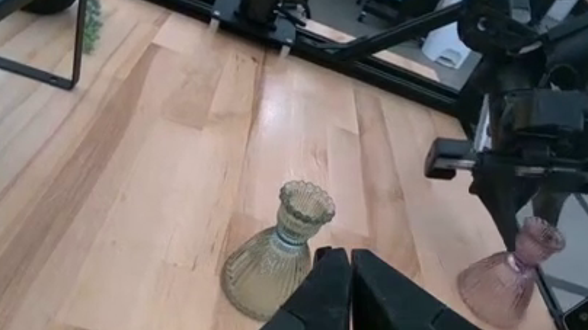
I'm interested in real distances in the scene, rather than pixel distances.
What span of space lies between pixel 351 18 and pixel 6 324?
365.0cm

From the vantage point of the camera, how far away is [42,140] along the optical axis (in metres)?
0.392

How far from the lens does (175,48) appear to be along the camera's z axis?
0.600 m

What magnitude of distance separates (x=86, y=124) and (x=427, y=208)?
0.360 meters

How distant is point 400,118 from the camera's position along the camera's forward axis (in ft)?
2.264

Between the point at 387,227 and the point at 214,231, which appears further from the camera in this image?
the point at 387,227

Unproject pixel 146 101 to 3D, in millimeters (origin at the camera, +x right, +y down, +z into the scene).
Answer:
(-150, -65, 491)

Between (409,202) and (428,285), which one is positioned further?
(409,202)

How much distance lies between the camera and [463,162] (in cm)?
44.3

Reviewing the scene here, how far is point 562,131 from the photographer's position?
1.269ft

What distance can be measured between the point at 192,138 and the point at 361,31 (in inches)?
126.78

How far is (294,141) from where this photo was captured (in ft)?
1.747

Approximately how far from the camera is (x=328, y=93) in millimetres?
664

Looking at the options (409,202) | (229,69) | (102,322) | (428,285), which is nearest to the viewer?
(102,322)

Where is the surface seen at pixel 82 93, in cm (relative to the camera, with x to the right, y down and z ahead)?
(-20.2, -6.8, 46.1)

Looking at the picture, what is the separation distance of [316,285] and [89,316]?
254 mm

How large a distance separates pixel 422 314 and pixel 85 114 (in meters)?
0.429

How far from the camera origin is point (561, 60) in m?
0.431

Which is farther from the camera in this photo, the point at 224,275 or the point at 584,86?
the point at 584,86

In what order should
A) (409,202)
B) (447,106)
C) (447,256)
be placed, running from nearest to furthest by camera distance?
(447,256) → (409,202) → (447,106)

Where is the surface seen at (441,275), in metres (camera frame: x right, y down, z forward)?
(0.142, 0.106, 0.443)

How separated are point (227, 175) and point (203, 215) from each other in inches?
2.49

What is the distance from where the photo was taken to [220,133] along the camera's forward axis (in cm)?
49.4
